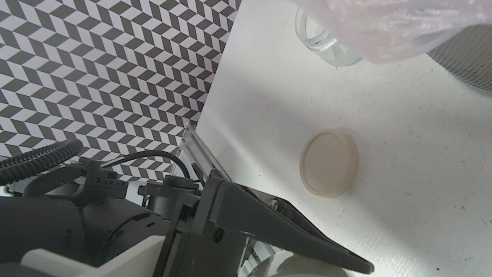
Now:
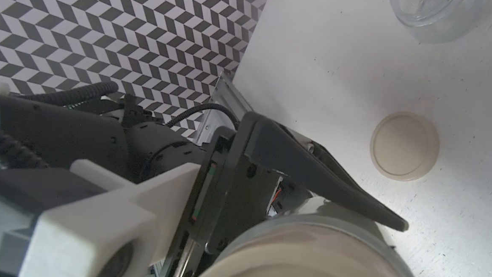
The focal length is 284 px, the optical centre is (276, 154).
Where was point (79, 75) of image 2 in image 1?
[50, 108]
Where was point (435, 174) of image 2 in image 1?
[358, 185]
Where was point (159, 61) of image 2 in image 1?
[130, 94]
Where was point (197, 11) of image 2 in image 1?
[166, 46]
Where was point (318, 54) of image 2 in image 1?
[267, 80]
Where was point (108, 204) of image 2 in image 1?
moved
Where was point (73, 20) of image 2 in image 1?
[44, 56]
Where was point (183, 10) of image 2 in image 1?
[152, 45]
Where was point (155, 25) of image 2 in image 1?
[125, 60]
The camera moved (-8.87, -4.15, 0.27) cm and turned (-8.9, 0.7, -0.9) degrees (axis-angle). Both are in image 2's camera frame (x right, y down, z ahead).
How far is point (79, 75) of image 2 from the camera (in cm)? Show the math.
Match in image 1: (50, 108)
Lens distortion: small, but non-square pixels can throw off triangulation
Estimated depth ≈ 53.4 cm
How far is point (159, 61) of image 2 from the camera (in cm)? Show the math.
Match in image 1: (130, 94)
Lens distortion: small, but non-square pixels can throw off triangulation
Estimated depth ≈ 59.7 cm
